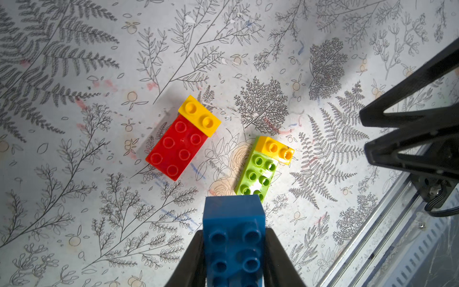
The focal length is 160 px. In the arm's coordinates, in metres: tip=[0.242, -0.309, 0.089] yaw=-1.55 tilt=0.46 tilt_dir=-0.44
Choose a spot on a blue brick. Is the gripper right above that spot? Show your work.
Blue brick: pixel (233, 217)
Spot straight below the gripper: (232, 235)
Error right in the image ~ -0.003 m
Error up in the image ~ 0.018 m
Image right, in the arm's axes = (cos(yaw), sin(yaw)) = (cos(-1.55), sin(-1.55)) = (0.021, -1.000)
Image up, in the arm's axes = (-sin(yaw), cos(yaw)) = (1.000, 0.021)
Move = error right * image right + error up * image up = -0.003 * (0.021, -1.000) + 0.018 * (1.000, 0.021) = (0.018, 0.003) m
New position = tip + move = (0.242, -0.309) + (0.018, 0.003) = (0.260, -0.306) m
Distance to move = sqrt(0.018**2 + 0.003**2) = 0.018 m
Lined up (within 0.02 m)? 0.018 < 0.02, so yes
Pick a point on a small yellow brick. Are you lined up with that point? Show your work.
Small yellow brick: pixel (192, 110)
Spot straight below the gripper: (232, 235)
Error right in the image ~ -0.022 m
Error up in the image ~ 0.073 m
Image right, in the arm's axes = (cos(yaw), sin(yaw)) = (cos(-1.55), sin(-1.55)) = (0.021, -1.000)
Image up, in the arm's axes = (-sin(yaw), cos(yaw)) = (1.000, 0.021)
Move = error right * image right + error up * image up = -0.022 * (0.021, -1.000) + 0.073 * (1.000, 0.021) = (0.073, 0.024) m
New position = tip + move = (0.242, -0.309) + (0.073, 0.024) = (0.315, -0.285) m
Distance to move = sqrt(0.073**2 + 0.024**2) = 0.077 m
Lined up (within 0.02 m)? 0.077 >= 0.02, so no
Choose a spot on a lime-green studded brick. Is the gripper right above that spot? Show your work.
Lime-green studded brick: pixel (260, 166)
Spot straight below the gripper: (232, 235)
Error right in the image ~ 0.046 m
Error up in the image ~ 0.023 m
Image right, in the arm's axes = (cos(yaw), sin(yaw)) = (cos(-1.55), sin(-1.55)) = (0.021, -1.000)
Image up, in the arm's axes = (-sin(yaw), cos(yaw)) = (1.000, 0.021)
Move = error right * image right + error up * image up = 0.046 * (0.021, -1.000) + 0.023 * (1.000, 0.021) = (0.024, -0.046) m
New position = tip + move = (0.242, -0.309) + (0.024, -0.046) = (0.266, -0.355) m
Distance to move = sqrt(0.024**2 + (-0.046)**2) = 0.052 m
Lined up (within 0.02 m)? 0.052 >= 0.02, so no
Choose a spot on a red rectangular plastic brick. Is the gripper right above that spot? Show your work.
Red rectangular plastic brick: pixel (182, 140)
Spot straight below the gripper: (232, 235)
Error right in the image ~ -0.031 m
Error up in the image ~ 0.051 m
Image right, in the arm's axes = (cos(yaw), sin(yaw)) = (cos(-1.55), sin(-1.55)) = (0.021, -1.000)
Image up, in the arm's axes = (-sin(yaw), cos(yaw)) = (1.000, 0.021)
Move = error right * image right + error up * image up = -0.031 * (0.021, -1.000) + 0.051 * (1.000, 0.021) = (0.050, 0.032) m
New position = tip + move = (0.242, -0.309) + (0.050, 0.032) = (0.292, -0.277) m
Distance to move = sqrt(0.050**2 + 0.032**2) = 0.059 m
Lined up (within 0.02 m)? 0.059 >= 0.02, so no
